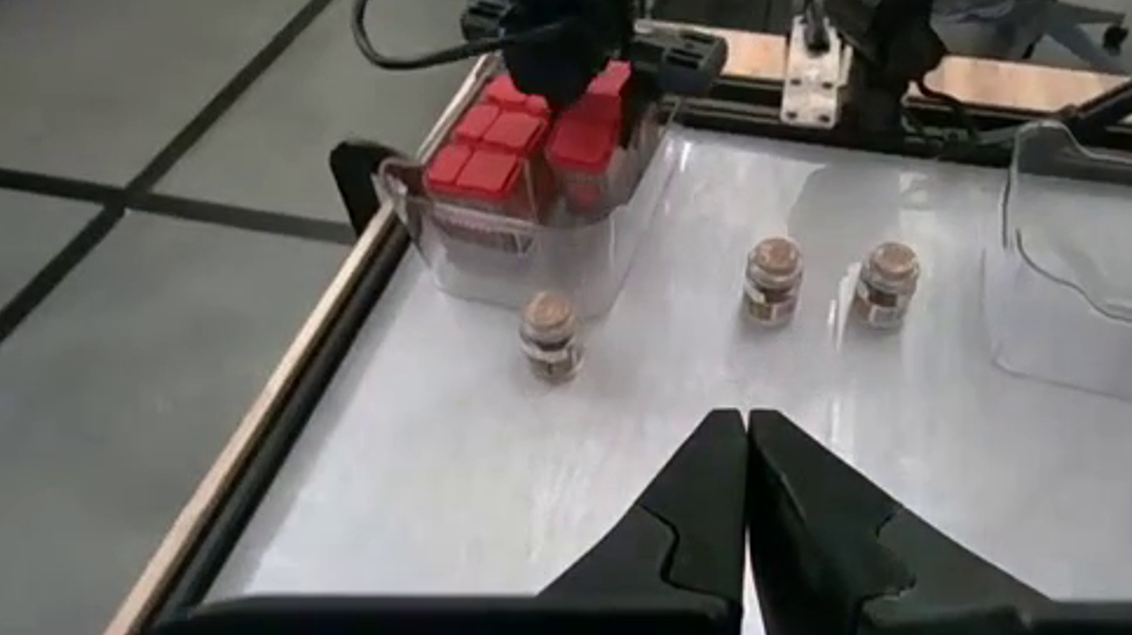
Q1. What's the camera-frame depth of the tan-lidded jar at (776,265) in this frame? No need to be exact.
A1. About 53 cm from the camera.

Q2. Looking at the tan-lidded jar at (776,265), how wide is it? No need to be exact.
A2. 4 cm wide.

